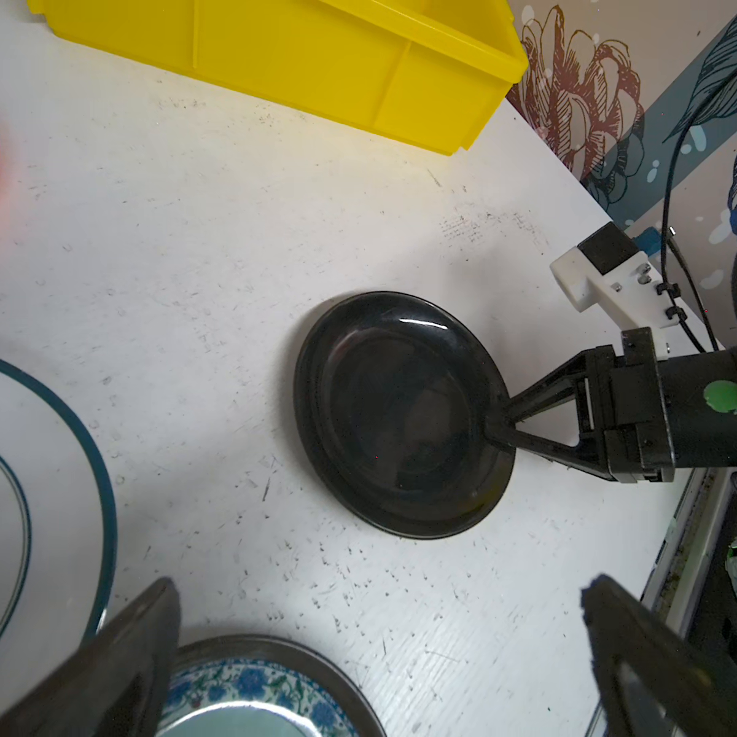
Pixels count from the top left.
In the image from the wrist camera, what shift lines the gripper up on the blue-patterned plate at (262,686)?
=> It needs 0.051 metres to the left and 0.109 metres down.
In the image from the wrist camera, what shift lines the gripper up on the bin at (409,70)?
=> It needs 0.024 metres to the right and 0.132 metres up.
which way to nudge the arm for the black plate at (397,379), left or right
=> It's right for the black plate at (397,379).
Quick check: fingertips to the bin, along the approach axis, how far?
=> 0.332 metres in the pointing direction.
